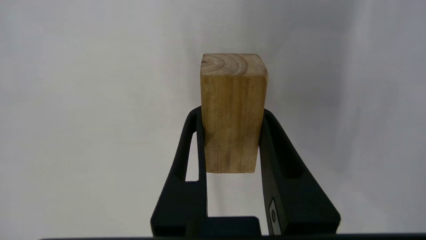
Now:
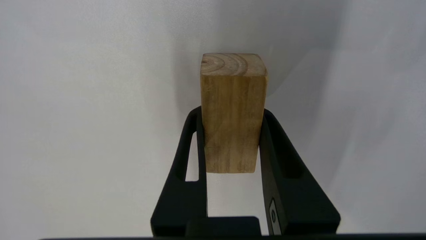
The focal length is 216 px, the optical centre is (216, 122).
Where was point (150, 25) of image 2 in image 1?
[140, 17]
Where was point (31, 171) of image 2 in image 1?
[55, 166]
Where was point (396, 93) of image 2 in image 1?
[372, 50]
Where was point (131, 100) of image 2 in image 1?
[132, 87]
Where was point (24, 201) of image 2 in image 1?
[51, 197]
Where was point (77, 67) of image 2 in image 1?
[86, 62]
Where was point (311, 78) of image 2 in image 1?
[286, 46]
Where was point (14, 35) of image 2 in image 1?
[37, 41]
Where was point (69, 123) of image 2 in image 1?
[83, 115]
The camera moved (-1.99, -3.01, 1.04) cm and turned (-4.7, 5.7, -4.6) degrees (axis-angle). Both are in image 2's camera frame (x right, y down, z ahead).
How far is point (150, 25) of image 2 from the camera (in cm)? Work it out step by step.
Match in image 1: (140, 17)
Lens distortion: small
Without the rotation = (140, 17) rotated by (4.7, -5.7, 4.6) degrees = (121, -18)
Shift in y = -18 - 25 = -43 px
Pixels from centre = -18 - 122 = -140 px
Depth = (focal length × move down - pixels from centre × move ahead) / shift = (216 × (-3.01) - (-140) × 1.04) / (-43) = (-650.16 - (-145.6)) / (-43) = -504.56 / (-43) = 11.7 cm
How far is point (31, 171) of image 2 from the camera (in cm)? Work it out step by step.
Match in image 1: (55, 166)
Lens distortion: small
Without the rotation = (55, 166) rotated by (4.7, -5.7, 4.6) degrees = (18, 136)
Shift in y = 136 - 171 = -35 px
Pixels from centre = 136 - 122 = 14 px
Depth = (focal length × move down - pixels from centre × move ahead) / shift = (216 × (-3.01) - 14 × 1.04) / (-35) = (-650.16 - 14.56) / (-35) = -664.72 / (-35) = 19.0 cm
